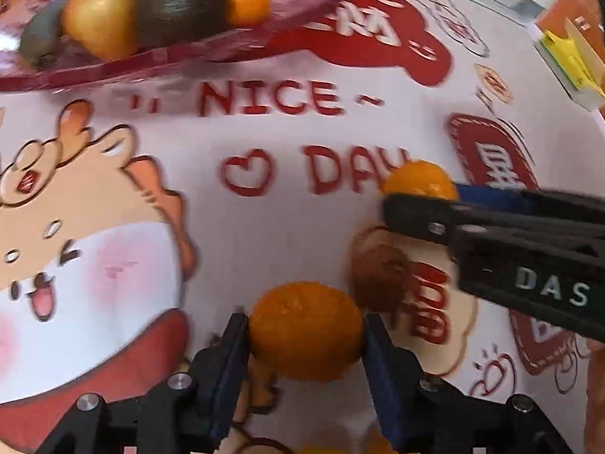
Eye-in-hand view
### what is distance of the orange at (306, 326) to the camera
9.9 centimetres

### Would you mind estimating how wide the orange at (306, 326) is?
3.8 centimetres

